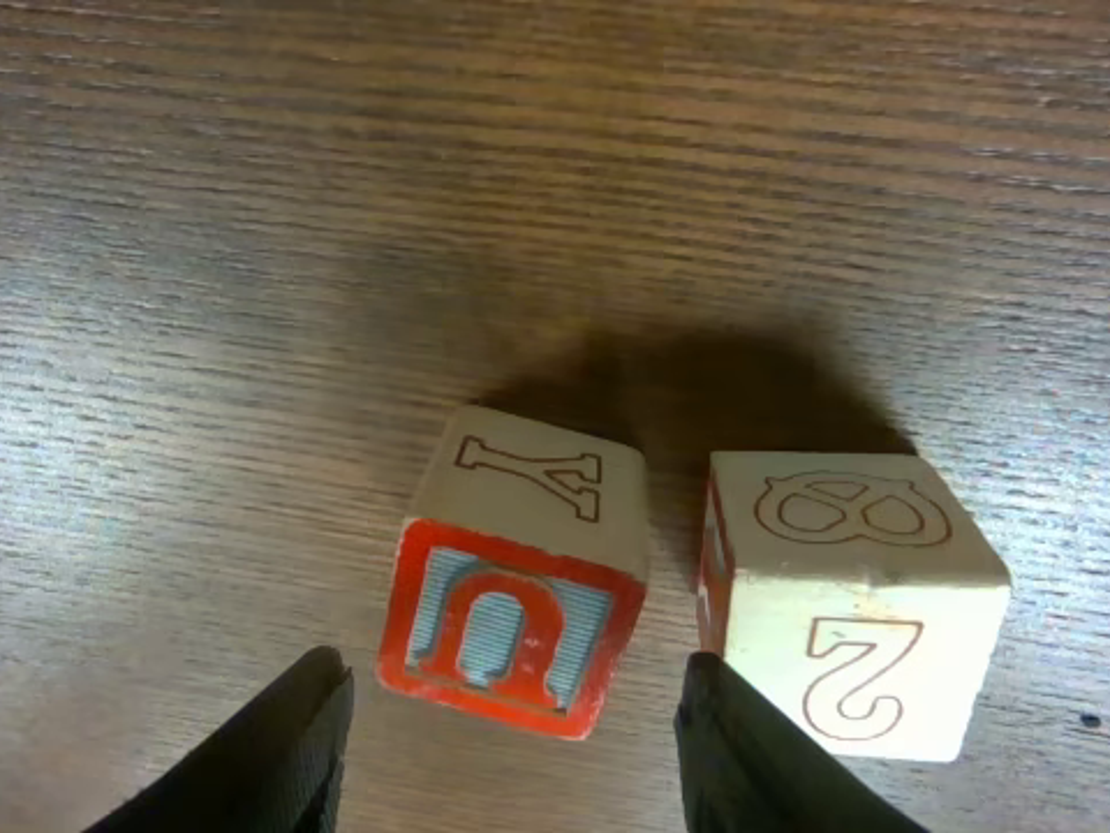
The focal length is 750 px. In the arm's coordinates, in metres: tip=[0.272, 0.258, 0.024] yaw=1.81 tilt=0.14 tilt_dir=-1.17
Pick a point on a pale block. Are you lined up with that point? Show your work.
Pale block: at (523, 547)
Going straight down, the gripper lands at: (507, 687)
Offset right in the picture ≈ 0.002 m
Offset up in the picture ≈ 0.019 m
Picture right, in the arm's axes = (cos(yaw), sin(yaw)) = (cos(1.81), sin(1.81)) = (-0.237, 0.972)
Picture up, in the arm's axes = (-sin(yaw), cos(yaw)) = (-0.972, -0.237)
Move = offset right · picture right + offset up · picture up = 0.002 · (-0.237, 0.972) + 0.019 · (-0.972, -0.237) = (-0.019, -0.003) m
Target = tip + move = (0.272, 0.258) + (-0.019, -0.003) = (0.253, 0.255) m
Distance to move = √((-0.019)² + (-0.003)²) = 0.019 m
Lined up (within 0.02 m)? 0.019 < 0.02, so yes
